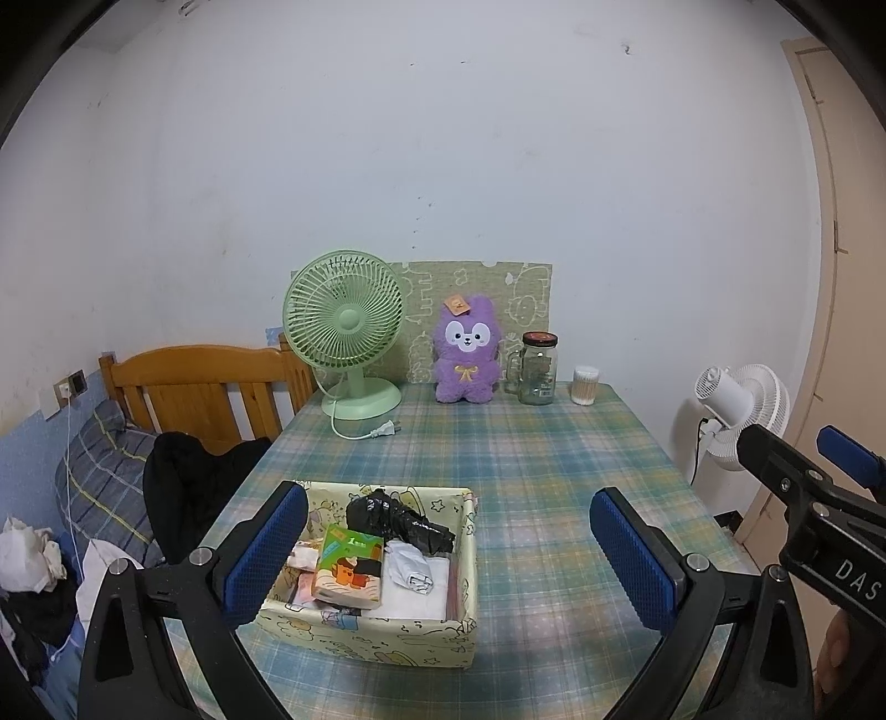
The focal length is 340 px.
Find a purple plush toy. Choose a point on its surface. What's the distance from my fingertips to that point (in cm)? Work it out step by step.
Where the fingertips would meet: at (445, 476), depth ≈ 13.1 cm
Purple plush toy: at (465, 341), depth ≈ 67.4 cm
Ahead = object depth - fingertip depth = 67.4 - 13.1 = 54.3 cm
Right of the fingertips ≈ 4.0 cm
Down from the fingertips ≈ -12.6 cm
Straight-line distance = √(ahead² + right² + down²) = √(54.3² + 4.0² + (-12.6)²) = 55.9 cm
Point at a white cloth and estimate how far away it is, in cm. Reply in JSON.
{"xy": [401, 603], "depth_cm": 23.8}
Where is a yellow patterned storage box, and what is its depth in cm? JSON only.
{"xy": [422, 643], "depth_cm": 19.7}
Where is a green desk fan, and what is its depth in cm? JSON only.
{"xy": [343, 306], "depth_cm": 52.2}
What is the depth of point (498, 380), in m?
0.783
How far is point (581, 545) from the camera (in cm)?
35.2
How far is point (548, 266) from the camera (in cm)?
68.8
